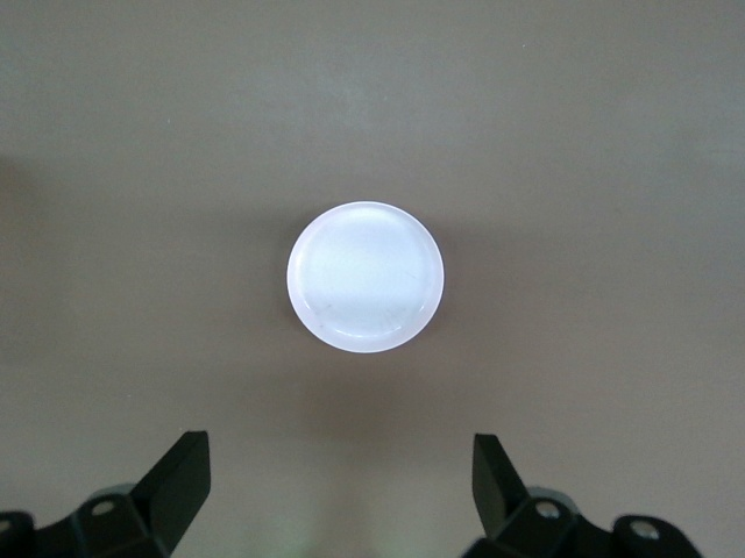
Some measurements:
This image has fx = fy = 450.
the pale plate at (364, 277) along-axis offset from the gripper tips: 15 in
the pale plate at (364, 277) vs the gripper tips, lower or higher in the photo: higher
